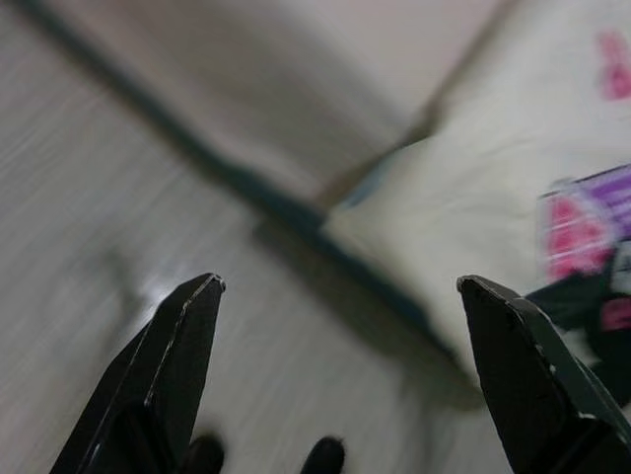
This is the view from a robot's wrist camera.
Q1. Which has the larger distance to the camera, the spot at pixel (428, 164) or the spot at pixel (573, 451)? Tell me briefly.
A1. The spot at pixel (428, 164), I'd say.

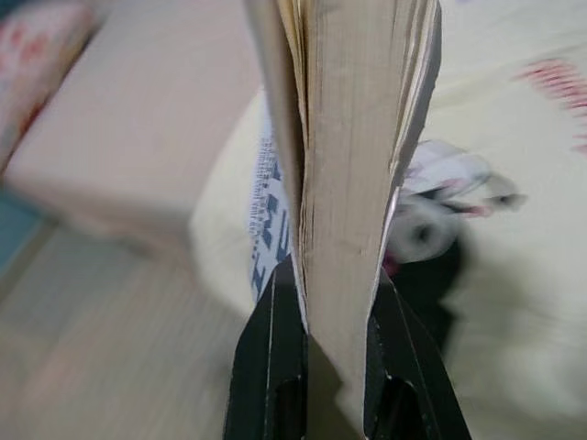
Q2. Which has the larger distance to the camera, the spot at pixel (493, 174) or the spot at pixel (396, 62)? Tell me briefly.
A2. The spot at pixel (493, 174), I'd say.

